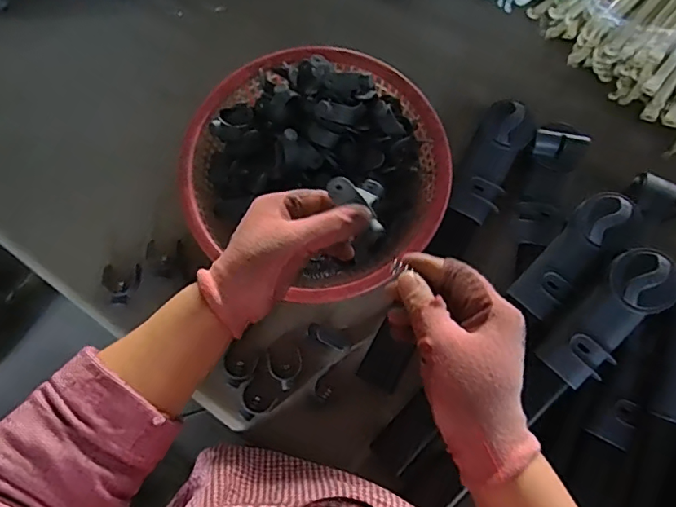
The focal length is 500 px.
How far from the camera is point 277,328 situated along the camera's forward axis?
1.981ft

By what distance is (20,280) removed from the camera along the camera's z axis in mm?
1312

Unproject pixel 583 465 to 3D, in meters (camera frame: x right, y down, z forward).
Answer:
(0.261, 0.226, 0.531)

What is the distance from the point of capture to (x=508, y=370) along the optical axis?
0.303 m

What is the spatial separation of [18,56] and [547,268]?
2.534 feet

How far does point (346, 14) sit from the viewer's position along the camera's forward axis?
72.5 centimetres

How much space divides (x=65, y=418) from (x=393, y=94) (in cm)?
48.4

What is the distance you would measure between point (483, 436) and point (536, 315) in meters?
0.295

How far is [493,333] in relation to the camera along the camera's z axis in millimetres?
312

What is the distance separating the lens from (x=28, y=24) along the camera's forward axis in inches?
28.23

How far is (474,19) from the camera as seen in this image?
733mm

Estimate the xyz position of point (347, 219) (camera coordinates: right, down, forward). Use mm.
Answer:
(7, -24, 352)

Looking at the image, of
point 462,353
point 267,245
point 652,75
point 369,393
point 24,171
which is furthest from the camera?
point 24,171

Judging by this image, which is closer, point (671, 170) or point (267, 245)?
point (267, 245)

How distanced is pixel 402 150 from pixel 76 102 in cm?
49.2

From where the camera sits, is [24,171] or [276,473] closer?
[276,473]

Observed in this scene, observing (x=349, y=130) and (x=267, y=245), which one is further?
(x=349, y=130)

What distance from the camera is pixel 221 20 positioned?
2.434 ft

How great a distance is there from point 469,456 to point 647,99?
0.576m

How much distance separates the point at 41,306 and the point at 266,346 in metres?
1.043

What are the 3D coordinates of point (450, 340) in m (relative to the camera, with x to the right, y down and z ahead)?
(0.070, 0.054, 0.310)

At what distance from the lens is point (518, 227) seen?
61.8 cm

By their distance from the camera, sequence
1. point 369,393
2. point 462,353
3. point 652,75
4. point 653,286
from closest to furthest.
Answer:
point 462,353
point 653,286
point 369,393
point 652,75
